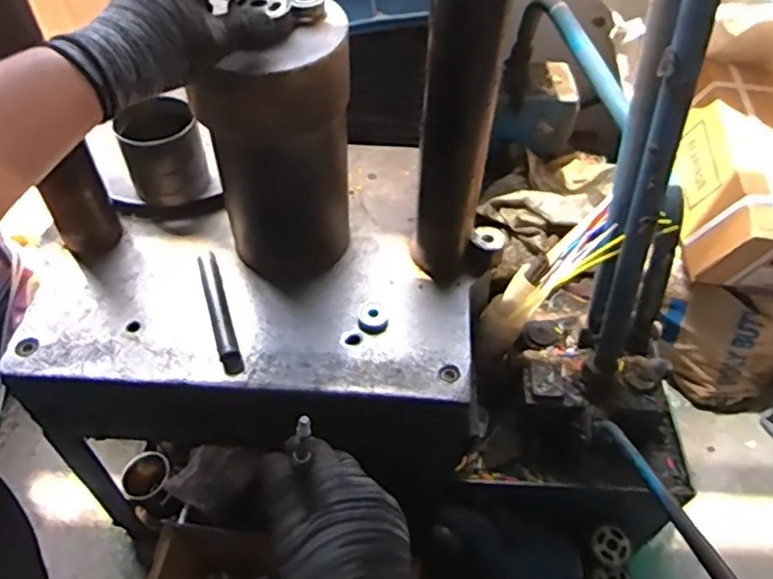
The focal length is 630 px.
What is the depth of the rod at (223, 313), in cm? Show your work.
Endpoints: (203, 256), (234, 375)
Real span ~ 12.6 cm
Apparent span = sqrt((234 - 203)**2 + (375 - 256)**2) = 123 px
Depth = focal length * real span / apparent span = 630 * 12.6 / 123 = 64.5 cm
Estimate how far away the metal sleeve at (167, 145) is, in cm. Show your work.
Endpoints: (146, 100), (184, 205)
Real span ~ 12.8 cm
Apparent span = sqrt((184 - 146)**2 + (205 - 100)**2) = 112 px
Depth = focal length * real span / apparent span = 630 * 12.8 / 112 = 72.0 cm
